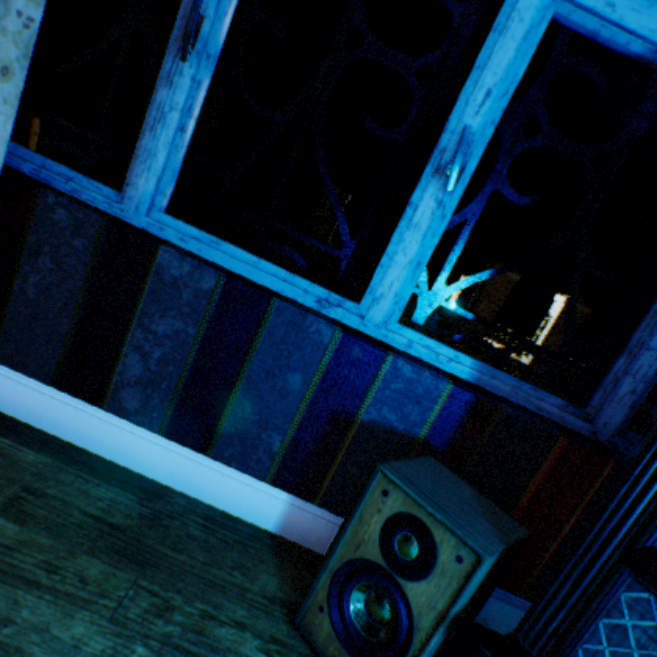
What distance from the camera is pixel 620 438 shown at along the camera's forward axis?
1706 mm

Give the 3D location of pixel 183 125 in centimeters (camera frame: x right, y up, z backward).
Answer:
(-46, 64, -165)

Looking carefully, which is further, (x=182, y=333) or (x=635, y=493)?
(x=182, y=333)

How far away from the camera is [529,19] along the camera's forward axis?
1494 millimetres

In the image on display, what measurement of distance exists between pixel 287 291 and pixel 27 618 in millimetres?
1122

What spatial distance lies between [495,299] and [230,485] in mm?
14702

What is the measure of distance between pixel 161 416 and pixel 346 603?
859mm

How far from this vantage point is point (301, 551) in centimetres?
171

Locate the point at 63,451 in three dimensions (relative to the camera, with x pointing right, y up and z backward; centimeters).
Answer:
(-90, -42, -168)

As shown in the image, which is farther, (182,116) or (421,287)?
(421,287)

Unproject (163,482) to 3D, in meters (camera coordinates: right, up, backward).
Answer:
(-0.59, -0.55, -1.74)

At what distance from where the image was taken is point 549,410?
5.57 ft

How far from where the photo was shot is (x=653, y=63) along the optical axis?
1523mm

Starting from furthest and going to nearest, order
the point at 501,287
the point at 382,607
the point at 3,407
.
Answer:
1. the point at 501,287
2. the point at 3,407
3. the point at 382,607

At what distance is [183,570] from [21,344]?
0.94 m

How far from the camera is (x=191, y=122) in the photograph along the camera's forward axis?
65.1 inches

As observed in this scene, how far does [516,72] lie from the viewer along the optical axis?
1.55 meters

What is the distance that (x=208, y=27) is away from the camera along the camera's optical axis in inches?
61.7

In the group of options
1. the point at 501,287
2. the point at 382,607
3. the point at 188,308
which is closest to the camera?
the point at 382,607

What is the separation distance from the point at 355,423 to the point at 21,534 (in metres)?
1.00

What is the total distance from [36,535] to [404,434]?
1.11 metres

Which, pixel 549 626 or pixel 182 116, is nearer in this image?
pixel 549 626

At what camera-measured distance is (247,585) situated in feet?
4.79
